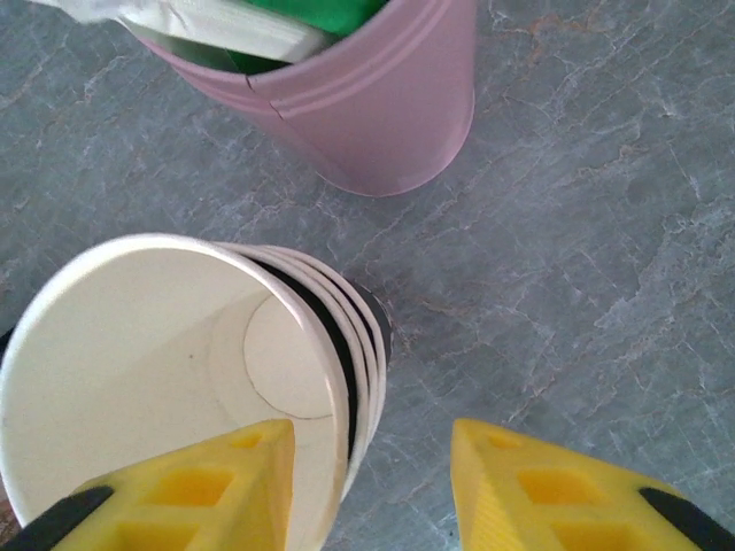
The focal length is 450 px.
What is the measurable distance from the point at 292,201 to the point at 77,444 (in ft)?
0.570

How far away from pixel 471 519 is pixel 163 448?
111mm

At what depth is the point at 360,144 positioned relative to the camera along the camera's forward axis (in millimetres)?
158

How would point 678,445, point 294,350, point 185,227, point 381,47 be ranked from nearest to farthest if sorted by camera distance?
point 381,47, point 294,350, point 678,445, point 185,227

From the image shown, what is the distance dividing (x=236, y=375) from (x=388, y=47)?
14.4cm

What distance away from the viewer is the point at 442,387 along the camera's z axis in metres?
0.250

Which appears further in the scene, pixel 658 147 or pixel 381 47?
pixel 658 147

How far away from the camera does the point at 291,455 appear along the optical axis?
0.298 feet

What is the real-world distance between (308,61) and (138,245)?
0.058m

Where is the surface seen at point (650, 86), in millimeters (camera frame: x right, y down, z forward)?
(145, -96, 231)

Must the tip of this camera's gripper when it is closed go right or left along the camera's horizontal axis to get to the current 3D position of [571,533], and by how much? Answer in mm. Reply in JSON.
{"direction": "right", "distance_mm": 26}

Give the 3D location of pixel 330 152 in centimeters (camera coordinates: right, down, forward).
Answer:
(-1.5, -4.3, 16.1)

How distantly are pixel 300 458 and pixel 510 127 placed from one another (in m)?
0.196

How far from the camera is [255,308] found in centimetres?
20.0

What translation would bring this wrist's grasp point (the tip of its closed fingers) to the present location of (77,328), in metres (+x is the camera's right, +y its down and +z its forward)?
(-0.079, -0.020, 0.025)

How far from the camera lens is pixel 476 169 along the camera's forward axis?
24.7 cm

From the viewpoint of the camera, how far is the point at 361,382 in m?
0.114

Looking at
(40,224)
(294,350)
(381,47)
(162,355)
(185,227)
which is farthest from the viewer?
(40,224)

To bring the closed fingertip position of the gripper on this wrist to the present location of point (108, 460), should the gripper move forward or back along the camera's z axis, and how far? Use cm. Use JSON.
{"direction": "forward", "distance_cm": 3.7}

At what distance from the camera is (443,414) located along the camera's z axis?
0.249 m

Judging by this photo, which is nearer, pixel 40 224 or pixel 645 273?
pixel 645 273

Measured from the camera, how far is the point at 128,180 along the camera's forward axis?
29.0cm

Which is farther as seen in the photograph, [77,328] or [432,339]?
[432,339]

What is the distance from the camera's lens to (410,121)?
6.26 inches

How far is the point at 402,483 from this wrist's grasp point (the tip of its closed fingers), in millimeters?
182

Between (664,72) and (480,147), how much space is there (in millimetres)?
99

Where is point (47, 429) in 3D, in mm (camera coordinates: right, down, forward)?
(-86, 42, 117)
